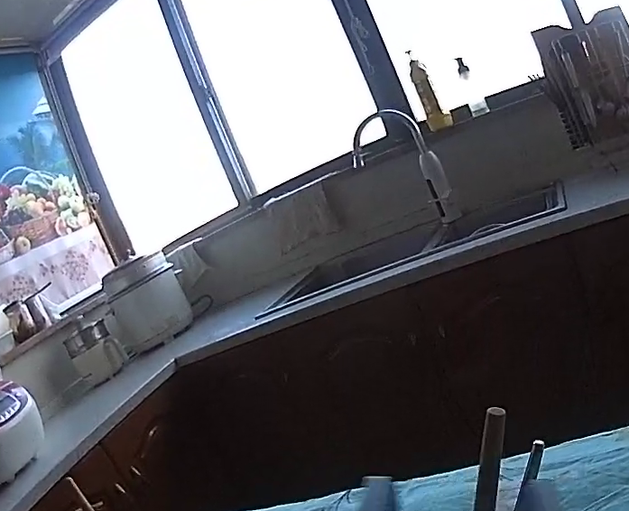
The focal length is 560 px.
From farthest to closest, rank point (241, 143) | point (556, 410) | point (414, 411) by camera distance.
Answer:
point (241, 143) > point (414, 411) > point (556, 410)

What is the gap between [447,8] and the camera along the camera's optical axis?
166.8 centimetres

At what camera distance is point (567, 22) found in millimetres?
1522

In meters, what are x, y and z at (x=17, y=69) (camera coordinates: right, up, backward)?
(-1.359, 0.860, -2.134)

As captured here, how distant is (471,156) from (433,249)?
1.412 feet

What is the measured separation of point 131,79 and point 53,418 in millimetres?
1368

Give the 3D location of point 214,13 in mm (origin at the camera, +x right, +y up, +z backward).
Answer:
(-430, 942, -2010)

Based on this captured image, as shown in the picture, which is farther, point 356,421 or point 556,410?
point 356,421

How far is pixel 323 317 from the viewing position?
4.176 feet

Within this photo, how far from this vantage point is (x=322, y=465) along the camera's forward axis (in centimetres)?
140.1

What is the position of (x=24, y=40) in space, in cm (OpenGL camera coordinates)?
(-139.5, 102.9, -220.8)

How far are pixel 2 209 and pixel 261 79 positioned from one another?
3.578 feet

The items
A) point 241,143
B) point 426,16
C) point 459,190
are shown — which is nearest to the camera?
point 459,190

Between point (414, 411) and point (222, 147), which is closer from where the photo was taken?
point (414, 411)

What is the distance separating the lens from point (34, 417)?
3.892ft

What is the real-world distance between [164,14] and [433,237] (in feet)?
4.860

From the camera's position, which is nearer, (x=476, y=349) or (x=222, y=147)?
(x=476, y=349)

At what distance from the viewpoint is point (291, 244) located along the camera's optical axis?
6.132 ft

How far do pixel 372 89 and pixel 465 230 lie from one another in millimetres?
733

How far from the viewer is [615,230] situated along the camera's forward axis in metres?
0.970

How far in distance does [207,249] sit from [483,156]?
1.036m

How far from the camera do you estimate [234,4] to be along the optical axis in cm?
197.0

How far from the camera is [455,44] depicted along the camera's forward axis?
168.0 centimetres
